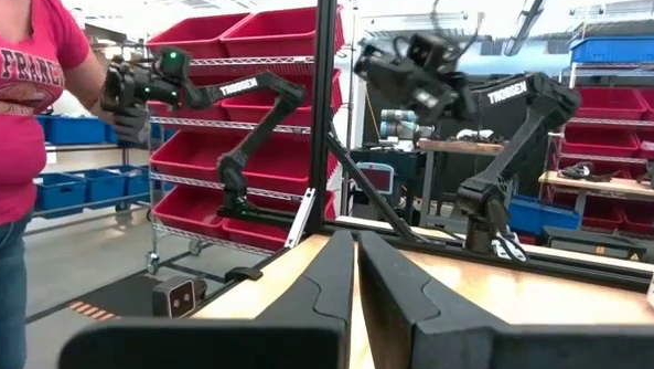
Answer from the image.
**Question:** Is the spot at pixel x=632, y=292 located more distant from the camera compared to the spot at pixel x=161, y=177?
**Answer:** no

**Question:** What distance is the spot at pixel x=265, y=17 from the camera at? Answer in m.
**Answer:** 1.95 meters

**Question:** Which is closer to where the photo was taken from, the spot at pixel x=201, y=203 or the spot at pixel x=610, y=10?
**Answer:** the spot at pixel x=201, y=203

